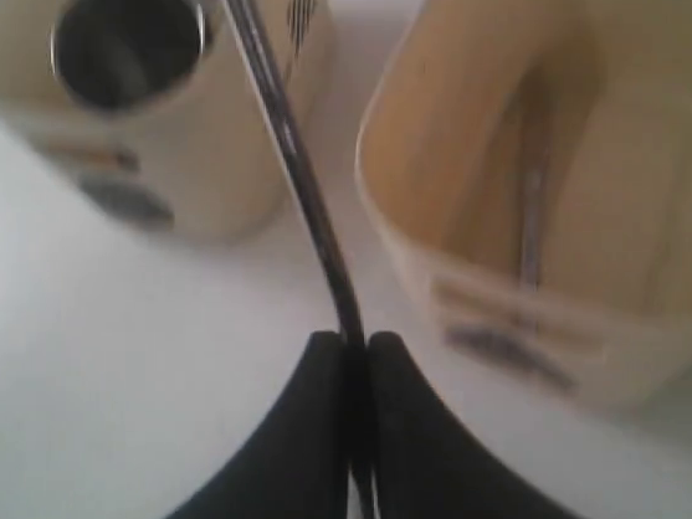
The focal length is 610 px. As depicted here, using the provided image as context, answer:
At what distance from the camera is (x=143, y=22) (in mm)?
397

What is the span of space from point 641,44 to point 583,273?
0.559ft

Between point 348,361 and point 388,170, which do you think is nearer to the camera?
point 348,361

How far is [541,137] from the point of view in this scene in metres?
0.463

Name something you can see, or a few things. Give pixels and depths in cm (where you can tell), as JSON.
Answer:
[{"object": "spoon handle", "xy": [283, 137]}, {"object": "steel utensil", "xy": [531, 211], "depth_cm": 43.5}, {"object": "triangle bin", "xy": [444, 123], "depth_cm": 38.8}]

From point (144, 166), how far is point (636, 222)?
0.326 metres

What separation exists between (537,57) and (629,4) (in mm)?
66

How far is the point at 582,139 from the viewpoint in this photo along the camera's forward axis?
459mm

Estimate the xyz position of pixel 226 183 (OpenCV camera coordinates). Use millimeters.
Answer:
(-81, -52, 413)

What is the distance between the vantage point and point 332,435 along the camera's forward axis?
0.274ft

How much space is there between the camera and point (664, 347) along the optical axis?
0.248m

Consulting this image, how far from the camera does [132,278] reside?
0.490 metres

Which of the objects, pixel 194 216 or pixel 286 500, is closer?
pixel 286 500

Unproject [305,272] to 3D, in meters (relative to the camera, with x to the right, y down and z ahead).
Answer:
(-0.031, 0.010, 0.465)

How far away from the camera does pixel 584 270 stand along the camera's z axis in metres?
0.409

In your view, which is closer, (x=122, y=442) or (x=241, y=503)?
(x=241, y=503)

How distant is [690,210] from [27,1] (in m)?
0.455

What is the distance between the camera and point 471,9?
36.0 centimetres
